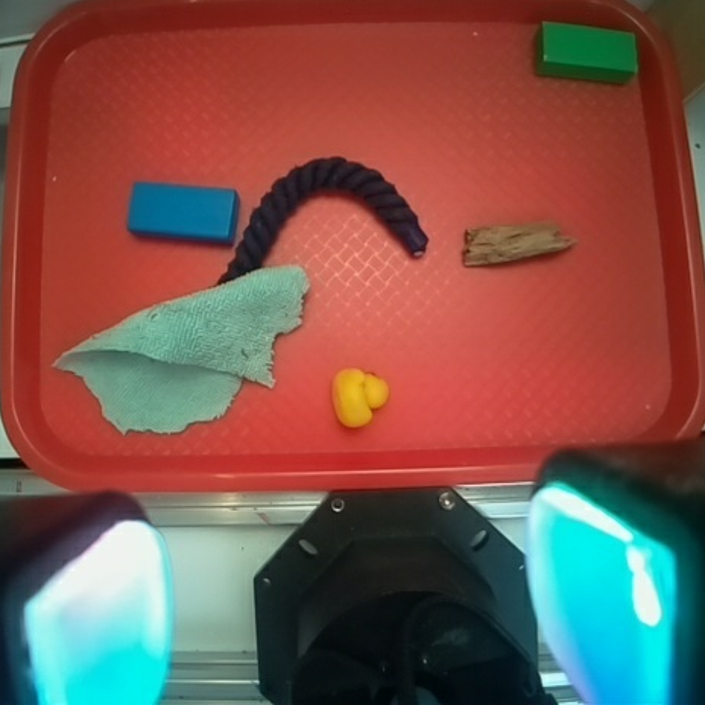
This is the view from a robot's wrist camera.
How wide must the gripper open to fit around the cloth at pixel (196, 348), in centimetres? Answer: Around 7.4 centimetres across.
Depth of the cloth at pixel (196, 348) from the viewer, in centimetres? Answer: It's roughly 29.2 centimetres from the lens.
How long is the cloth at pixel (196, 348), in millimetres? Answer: Approximately 134 millimetres.
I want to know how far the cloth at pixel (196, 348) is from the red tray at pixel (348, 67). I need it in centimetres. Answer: 20.4 centimetres
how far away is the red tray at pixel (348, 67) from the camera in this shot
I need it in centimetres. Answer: About 31.9 centimetres from the camera.
